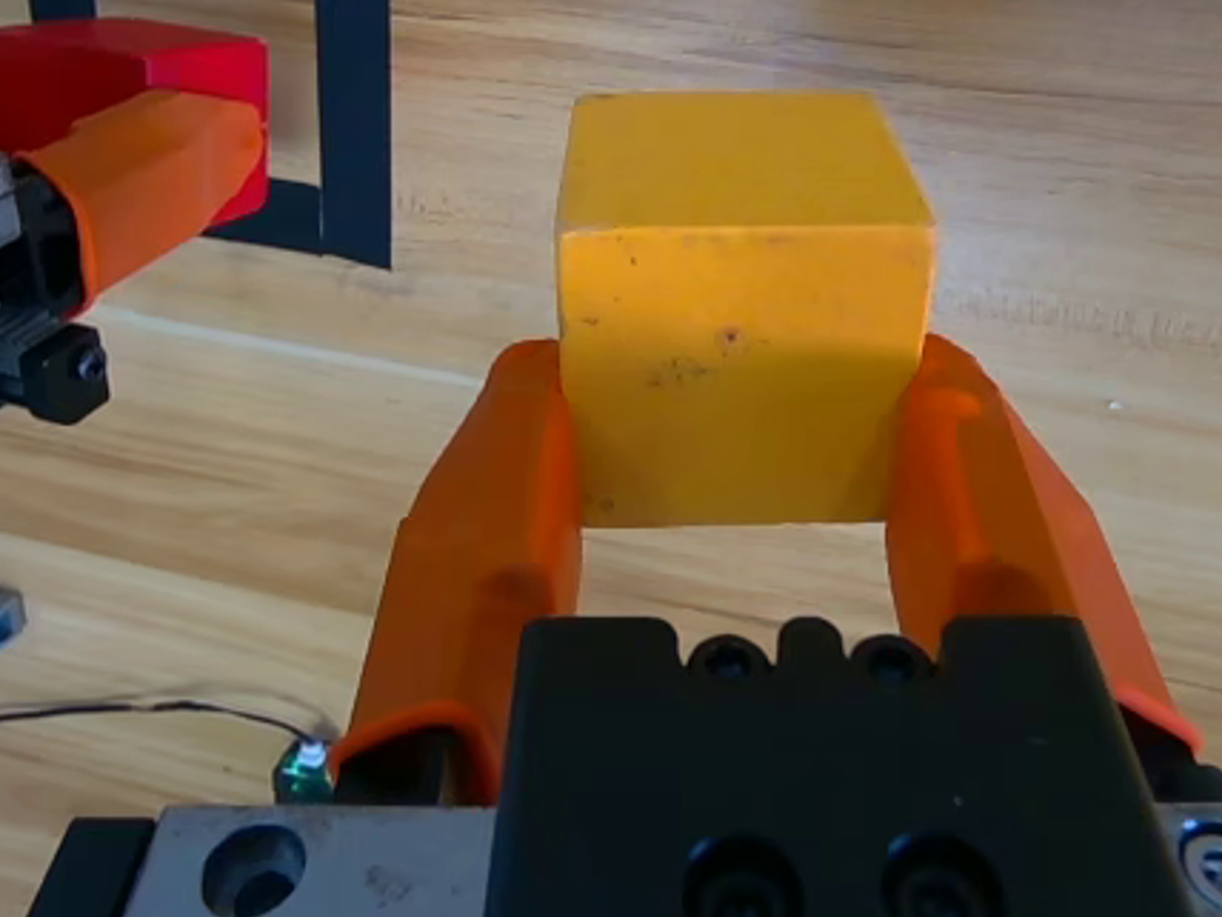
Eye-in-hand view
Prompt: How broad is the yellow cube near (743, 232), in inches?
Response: 1.6 in

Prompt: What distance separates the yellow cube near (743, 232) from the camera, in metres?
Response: 0.118 m

